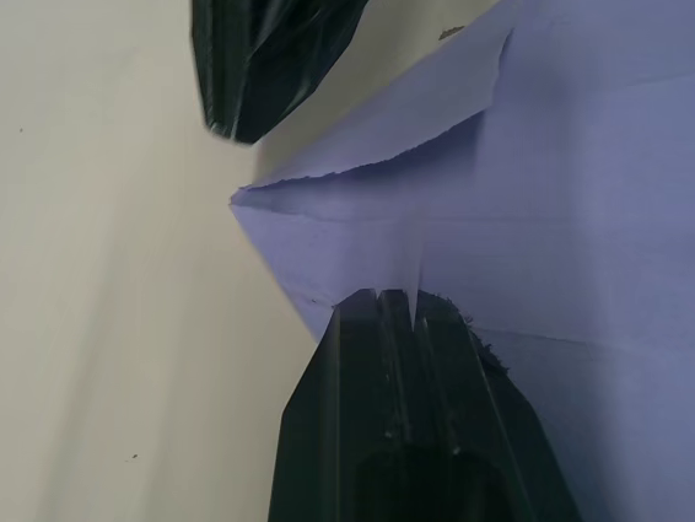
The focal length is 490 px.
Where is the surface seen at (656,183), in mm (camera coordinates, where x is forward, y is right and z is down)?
(89, 58, -14)

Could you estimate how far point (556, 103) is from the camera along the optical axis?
0.102 metres

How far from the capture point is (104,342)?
0.116m

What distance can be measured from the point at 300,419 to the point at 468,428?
0.83 inches

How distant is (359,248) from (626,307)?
5.2 cm

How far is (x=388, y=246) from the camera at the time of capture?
105 mm

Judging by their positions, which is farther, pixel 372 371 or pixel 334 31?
pixel 334 31

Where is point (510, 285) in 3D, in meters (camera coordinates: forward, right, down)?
(0.092, 0.031, 0.005)

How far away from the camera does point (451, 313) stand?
7.7cm

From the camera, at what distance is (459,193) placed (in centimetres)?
10.3

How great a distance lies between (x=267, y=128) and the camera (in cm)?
9.8

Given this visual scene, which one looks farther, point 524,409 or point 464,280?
point 464,280

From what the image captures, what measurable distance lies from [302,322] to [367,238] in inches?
0.90

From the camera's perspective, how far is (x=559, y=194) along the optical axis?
95mm

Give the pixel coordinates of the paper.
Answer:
[596, 214]

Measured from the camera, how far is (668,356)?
7.6 cm

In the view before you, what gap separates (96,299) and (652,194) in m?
0.126
